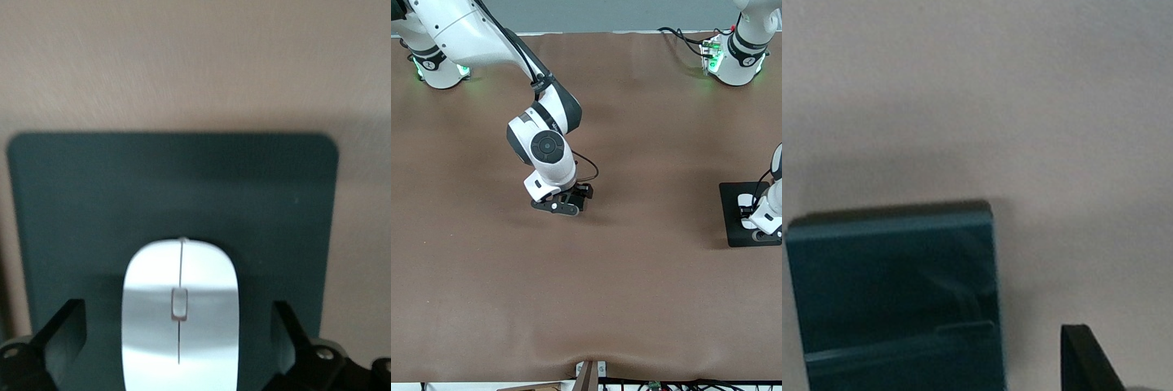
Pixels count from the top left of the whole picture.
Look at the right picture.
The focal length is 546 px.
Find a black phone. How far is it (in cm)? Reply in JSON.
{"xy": [899, 311], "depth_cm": 18.1}
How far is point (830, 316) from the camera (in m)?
0.181
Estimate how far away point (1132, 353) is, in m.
0.201
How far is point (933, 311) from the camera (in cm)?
18.0
